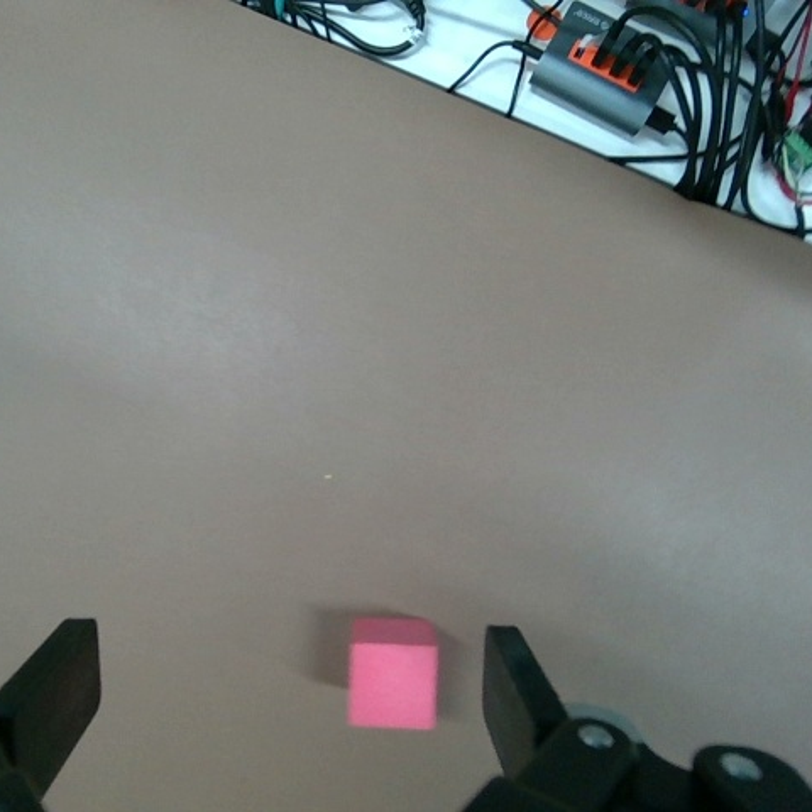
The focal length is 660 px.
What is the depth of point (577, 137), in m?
0.51
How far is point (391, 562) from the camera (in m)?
0.52
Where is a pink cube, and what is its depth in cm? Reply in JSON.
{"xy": [393, 650], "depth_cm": 45.9}
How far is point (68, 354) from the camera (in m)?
0.54
